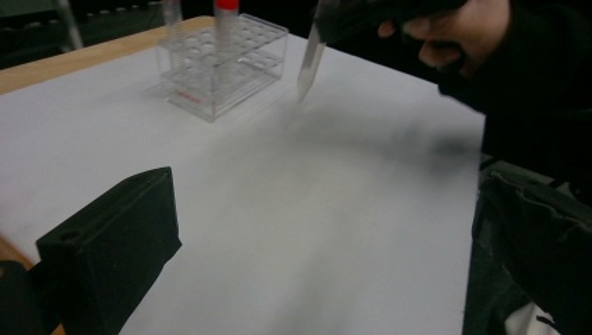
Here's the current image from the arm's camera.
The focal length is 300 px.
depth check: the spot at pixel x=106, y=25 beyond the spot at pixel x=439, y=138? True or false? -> true
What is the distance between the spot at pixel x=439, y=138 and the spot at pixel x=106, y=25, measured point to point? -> about 89.7 inches
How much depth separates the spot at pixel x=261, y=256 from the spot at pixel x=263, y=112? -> about 5.9 inches
